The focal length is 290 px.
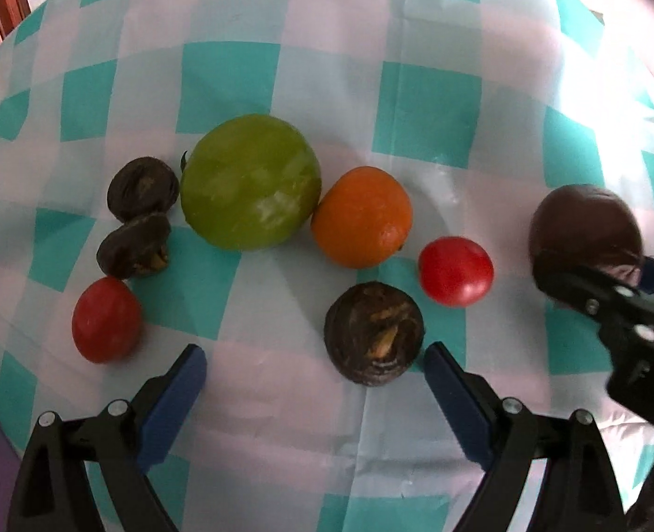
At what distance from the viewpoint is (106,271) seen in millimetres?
104

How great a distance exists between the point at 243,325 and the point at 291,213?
0.052m

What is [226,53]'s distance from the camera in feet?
0.395

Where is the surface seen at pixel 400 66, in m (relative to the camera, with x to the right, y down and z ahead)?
(0.041, -0.108, 0.127)

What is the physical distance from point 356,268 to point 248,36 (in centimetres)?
13.8

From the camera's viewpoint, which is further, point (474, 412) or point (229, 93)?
point (229, 93)

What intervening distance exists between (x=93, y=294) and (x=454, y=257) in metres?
0.156

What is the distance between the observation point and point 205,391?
0.105 meters

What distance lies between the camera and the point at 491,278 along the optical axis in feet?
0.371

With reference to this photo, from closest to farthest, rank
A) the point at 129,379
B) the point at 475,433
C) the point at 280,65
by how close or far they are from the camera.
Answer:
the point at 475,433, the point at 129,379, the point at 280,65

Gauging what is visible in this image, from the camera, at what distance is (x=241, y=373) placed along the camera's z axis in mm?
110

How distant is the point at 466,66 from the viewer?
0.120 m

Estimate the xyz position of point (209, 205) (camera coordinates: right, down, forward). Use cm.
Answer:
(-4.4, -2.3, 10.1)

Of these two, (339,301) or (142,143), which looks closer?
(339,301)

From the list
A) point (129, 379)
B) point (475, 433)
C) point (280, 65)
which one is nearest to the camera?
point (475, 433)

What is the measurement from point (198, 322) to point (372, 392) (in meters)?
0.081

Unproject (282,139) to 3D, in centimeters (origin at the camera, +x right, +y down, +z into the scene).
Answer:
(-1.7, -4.8, 10.3)

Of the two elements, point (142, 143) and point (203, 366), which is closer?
point (203, 366)

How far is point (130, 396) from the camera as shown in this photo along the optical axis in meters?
0.100

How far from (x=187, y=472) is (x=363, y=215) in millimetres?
128

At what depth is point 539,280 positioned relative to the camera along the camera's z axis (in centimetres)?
10.3

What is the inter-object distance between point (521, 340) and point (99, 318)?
194 mm

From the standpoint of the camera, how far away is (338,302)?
112 mm
